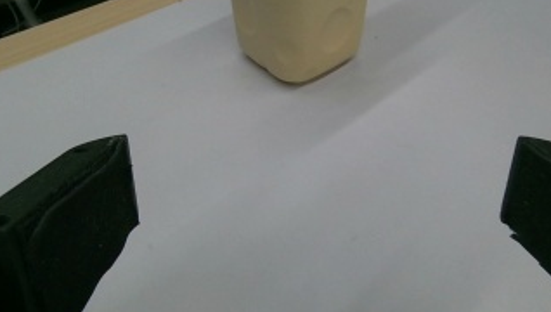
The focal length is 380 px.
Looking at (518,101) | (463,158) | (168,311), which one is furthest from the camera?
(518,101)

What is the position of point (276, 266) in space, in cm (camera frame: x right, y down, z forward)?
(0.1, 5.6, 19.3)

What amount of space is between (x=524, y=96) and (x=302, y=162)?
0.177 metres

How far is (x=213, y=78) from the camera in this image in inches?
11.65

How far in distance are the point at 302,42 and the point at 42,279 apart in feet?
0.711

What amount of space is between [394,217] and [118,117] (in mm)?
198

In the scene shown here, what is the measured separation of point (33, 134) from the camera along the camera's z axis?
0.262 meters

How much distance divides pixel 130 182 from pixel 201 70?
0.226 meters

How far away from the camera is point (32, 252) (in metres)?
0.061

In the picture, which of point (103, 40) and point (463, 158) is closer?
point (463, 158)

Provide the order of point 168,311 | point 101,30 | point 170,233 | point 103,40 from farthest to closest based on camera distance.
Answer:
point 101,30 > point 103,40 > point 170,233 > point 168,311

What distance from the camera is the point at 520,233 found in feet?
0.277

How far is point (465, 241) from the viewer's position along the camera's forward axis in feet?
0.643

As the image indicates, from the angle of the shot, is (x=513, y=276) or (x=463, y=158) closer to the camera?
(x=513, y=276)

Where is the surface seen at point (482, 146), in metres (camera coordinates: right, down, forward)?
(0.136, -0.006, 0.239)

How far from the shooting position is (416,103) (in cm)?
26.8

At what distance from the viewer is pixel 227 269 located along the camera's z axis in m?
0.193

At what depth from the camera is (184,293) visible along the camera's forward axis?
0.609 ft

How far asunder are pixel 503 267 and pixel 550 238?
0.130 metres

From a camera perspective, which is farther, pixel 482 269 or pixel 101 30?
pixel 101 30

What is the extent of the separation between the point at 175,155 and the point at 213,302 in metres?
0.101

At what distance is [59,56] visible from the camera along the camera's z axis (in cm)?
32.5

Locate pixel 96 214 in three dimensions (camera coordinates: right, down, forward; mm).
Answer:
(-36, 12, 78)
